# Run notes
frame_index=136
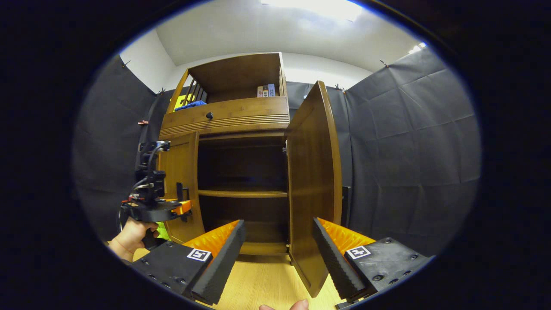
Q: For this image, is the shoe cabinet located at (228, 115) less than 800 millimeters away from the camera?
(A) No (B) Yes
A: B
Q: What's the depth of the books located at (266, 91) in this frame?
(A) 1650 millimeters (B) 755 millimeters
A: B
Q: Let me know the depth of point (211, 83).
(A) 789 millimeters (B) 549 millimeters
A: A
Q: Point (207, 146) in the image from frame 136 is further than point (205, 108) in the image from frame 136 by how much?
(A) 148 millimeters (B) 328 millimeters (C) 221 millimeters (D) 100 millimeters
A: A
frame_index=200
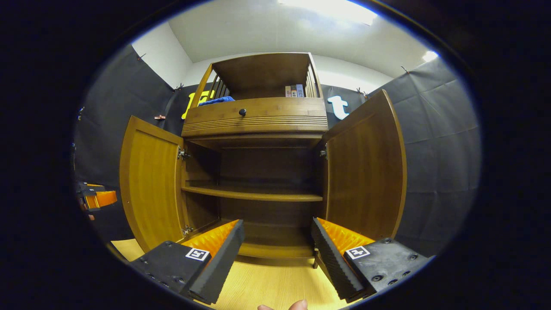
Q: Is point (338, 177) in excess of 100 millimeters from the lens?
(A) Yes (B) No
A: A
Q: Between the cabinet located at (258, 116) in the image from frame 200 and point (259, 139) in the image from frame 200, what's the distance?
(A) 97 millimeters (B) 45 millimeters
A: A
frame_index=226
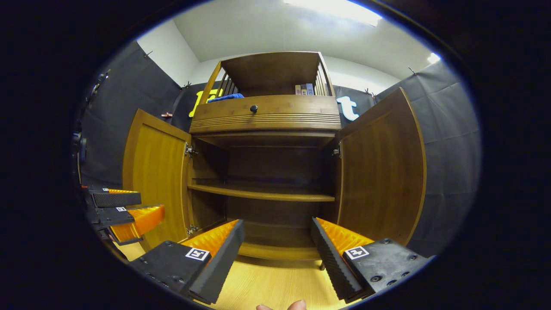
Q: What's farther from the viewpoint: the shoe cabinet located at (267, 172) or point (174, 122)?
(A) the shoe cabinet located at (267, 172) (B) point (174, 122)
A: B
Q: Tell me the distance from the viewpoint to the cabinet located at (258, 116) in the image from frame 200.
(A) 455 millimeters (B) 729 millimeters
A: A
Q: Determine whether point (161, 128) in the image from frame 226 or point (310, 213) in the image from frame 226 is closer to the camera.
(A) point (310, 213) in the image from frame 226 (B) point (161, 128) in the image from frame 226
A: B
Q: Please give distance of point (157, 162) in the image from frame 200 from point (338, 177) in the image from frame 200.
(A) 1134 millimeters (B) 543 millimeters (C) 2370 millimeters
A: B
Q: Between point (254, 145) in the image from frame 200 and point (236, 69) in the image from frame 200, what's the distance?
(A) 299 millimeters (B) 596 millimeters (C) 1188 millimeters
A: B
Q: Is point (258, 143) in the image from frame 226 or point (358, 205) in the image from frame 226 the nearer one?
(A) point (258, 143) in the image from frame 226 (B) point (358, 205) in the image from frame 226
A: B
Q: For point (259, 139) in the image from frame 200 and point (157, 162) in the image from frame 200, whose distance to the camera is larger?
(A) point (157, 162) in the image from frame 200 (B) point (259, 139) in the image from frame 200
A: B
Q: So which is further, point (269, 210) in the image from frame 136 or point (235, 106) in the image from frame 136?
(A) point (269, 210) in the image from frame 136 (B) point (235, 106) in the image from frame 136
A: A
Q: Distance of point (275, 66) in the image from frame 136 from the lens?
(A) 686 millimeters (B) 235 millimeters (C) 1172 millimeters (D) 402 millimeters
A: A
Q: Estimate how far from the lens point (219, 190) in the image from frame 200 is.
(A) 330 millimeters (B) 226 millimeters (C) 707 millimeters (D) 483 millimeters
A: D
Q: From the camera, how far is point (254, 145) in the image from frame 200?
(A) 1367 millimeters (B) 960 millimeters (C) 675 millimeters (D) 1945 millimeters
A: C
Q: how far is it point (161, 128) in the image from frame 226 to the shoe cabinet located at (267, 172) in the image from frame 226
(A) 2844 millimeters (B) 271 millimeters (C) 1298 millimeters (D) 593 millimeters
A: D
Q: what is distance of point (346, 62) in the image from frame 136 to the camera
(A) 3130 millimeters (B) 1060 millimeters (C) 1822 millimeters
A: C
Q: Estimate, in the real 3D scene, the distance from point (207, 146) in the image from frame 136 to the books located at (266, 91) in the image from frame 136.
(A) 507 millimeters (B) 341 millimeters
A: A
